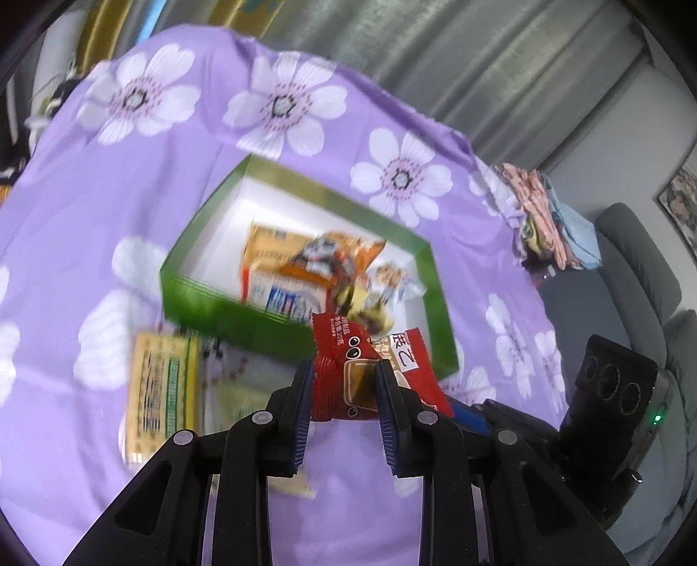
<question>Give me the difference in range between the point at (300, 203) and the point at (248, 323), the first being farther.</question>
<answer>139 mm</answer>
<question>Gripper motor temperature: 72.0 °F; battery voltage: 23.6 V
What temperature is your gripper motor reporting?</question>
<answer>72.0 °F</answer>
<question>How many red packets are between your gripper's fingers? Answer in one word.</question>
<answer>One</answer>
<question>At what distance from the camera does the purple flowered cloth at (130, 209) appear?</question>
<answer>207 mm</answer>
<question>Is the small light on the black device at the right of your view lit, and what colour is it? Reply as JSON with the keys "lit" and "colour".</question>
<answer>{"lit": true, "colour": "green"}</answer>
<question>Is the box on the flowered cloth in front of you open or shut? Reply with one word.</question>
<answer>Open</answer>
